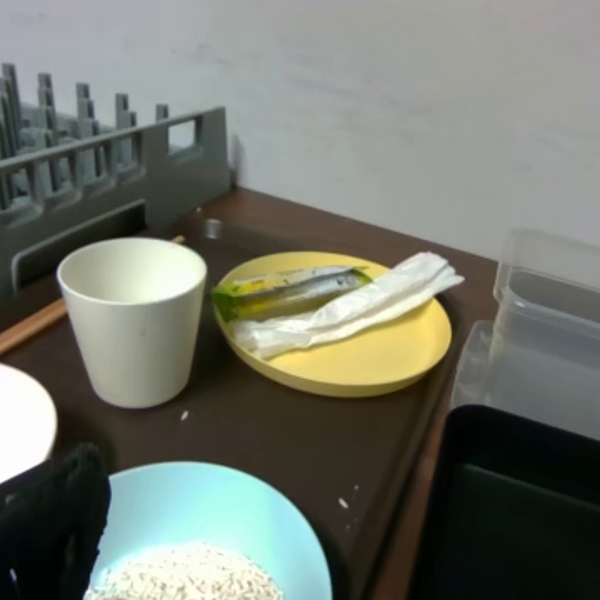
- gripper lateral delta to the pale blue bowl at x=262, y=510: 4.9 cm left
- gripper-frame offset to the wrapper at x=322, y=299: 3.8 cm left, 11.0 cm down, 32.3 cm forward
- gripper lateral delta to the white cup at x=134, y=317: 12.2 cm left
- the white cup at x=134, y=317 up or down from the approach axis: down
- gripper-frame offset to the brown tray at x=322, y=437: 2.8 cm left, 14.4 cm down, 19.4 cm forward
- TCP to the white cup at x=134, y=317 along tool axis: 17.8 cm
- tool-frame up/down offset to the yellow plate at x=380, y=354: 13.8 cm down
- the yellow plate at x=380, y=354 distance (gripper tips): 31.6 cm
